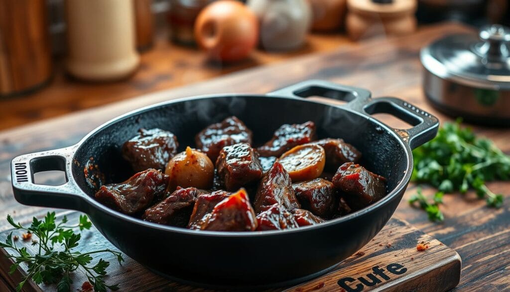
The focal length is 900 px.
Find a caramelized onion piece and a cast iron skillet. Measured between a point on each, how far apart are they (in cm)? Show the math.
Caramelized onion piece: pixel (190, 170), depth ≈ 74.0 cm
Cast iron skillet: pixel (237, 246), depth ≈ 62.3 cm
Gap across the image ≈ 6.4 cm
Depth gap = 74.0 − 62.3 = 11.7 cm
Total distance = √(gap across the image² + depth gap²) = √(6.4² + 11.7²) = 13.3 cm
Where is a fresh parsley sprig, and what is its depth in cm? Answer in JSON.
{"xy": [429, 205], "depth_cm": 84.6}
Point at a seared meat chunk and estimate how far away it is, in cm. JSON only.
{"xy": [134, 191], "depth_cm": 71.4}
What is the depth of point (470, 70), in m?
1.03
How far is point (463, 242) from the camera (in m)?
0.80
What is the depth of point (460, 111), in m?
1.04
